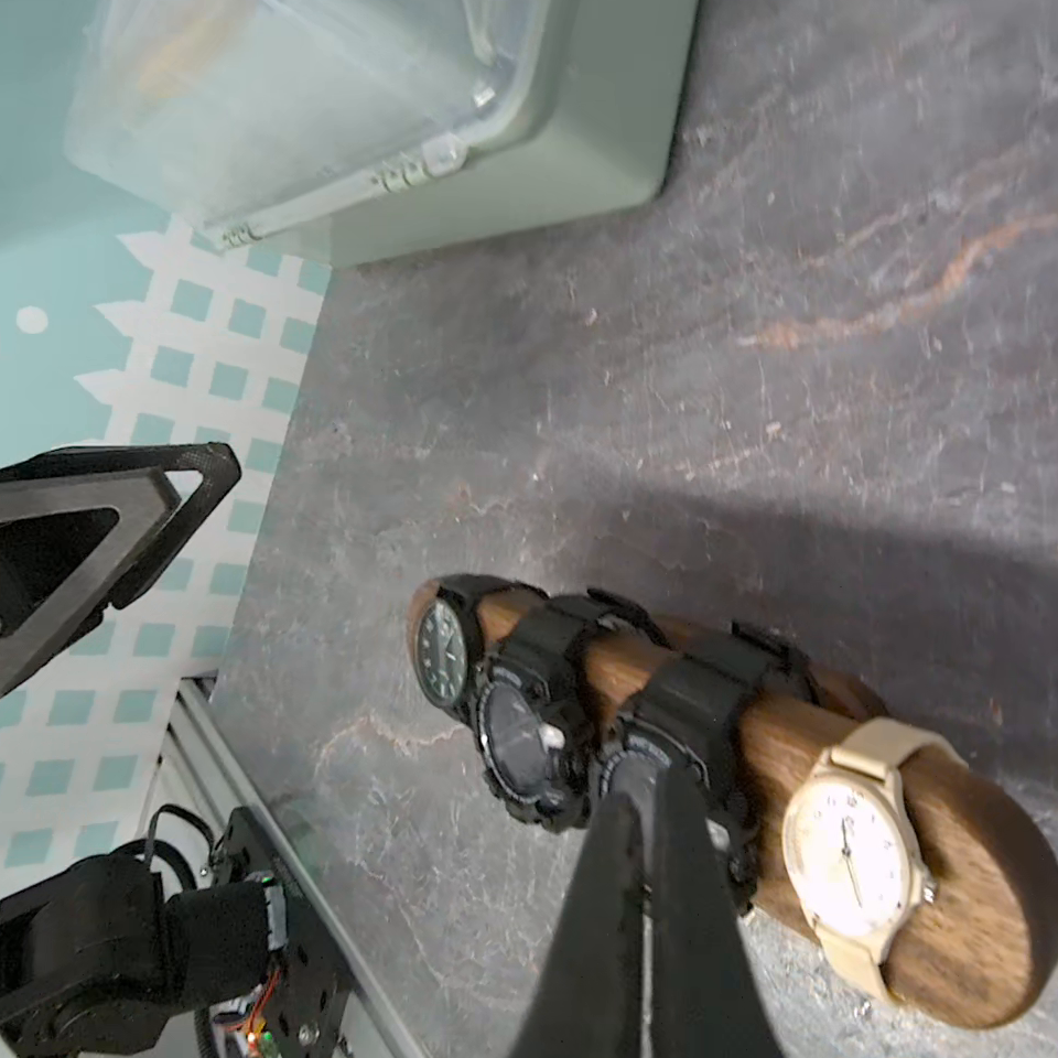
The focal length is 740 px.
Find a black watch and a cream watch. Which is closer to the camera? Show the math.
Black watch: pixel (449, 650), depth: about 29.1 cm
Cream watch: pixel (853, 861), depth: about 16.7 cm
Compare the depths: 16.7 < 29.1
Answer: cream watch
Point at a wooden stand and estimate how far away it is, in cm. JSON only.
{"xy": [978, 949], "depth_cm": 15.8}
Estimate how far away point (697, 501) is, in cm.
34.1
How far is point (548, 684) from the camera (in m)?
0.23
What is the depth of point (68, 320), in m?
0.63
